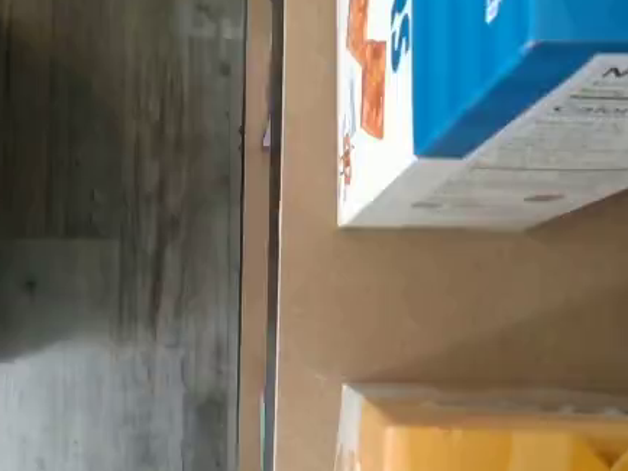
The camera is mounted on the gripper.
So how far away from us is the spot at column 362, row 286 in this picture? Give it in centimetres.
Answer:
around 32.6cm
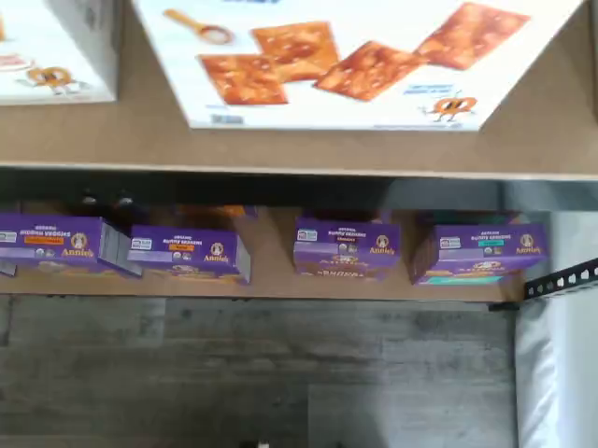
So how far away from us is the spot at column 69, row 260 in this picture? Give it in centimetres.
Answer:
around 73.2cm
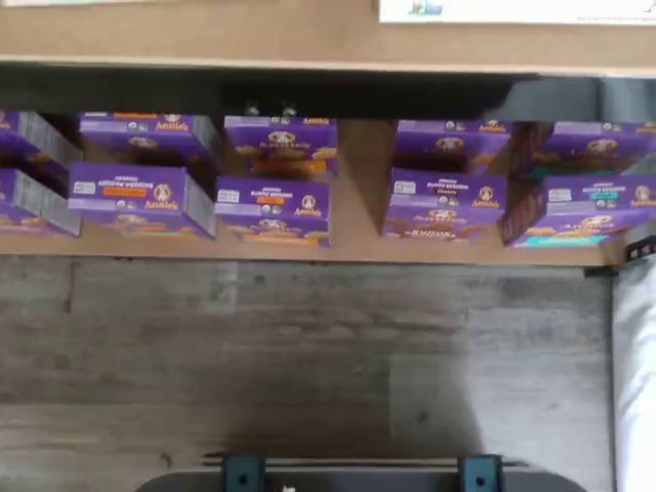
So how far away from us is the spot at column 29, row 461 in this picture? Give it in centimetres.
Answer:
around 96.0cm
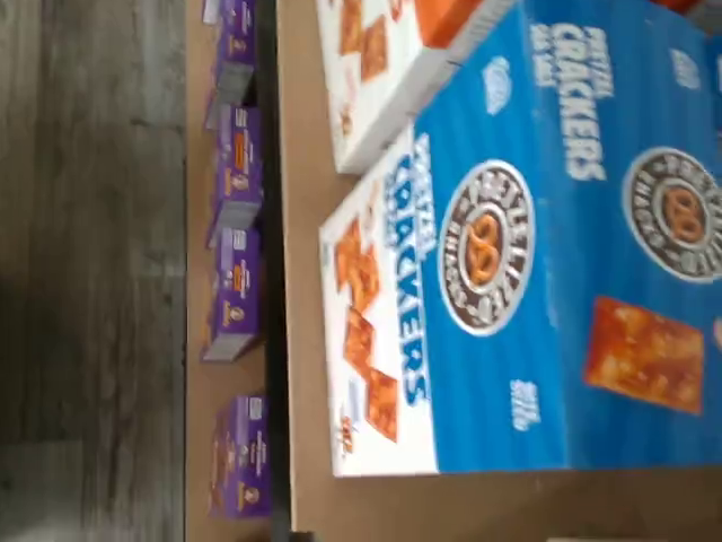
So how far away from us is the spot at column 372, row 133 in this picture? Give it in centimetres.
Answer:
around 36.5cm
